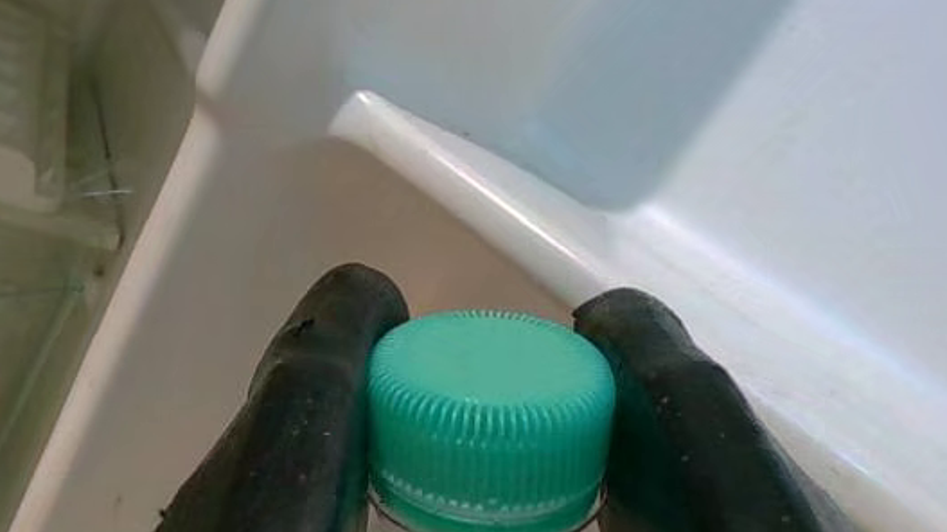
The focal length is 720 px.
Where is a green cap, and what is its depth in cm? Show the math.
Location: (491, 403)
Edges: (371, 430), (610, 430)
Apparent span = 610 − 371 = 239 px
True span ≈ 2.6 cm
Depth = focal length × true span ÷ apparent span = 720 × 2.6 ÷ 239 = 7.8 cm
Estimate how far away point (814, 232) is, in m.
0.147
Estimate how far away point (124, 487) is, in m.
0.151
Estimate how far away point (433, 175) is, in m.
0.113
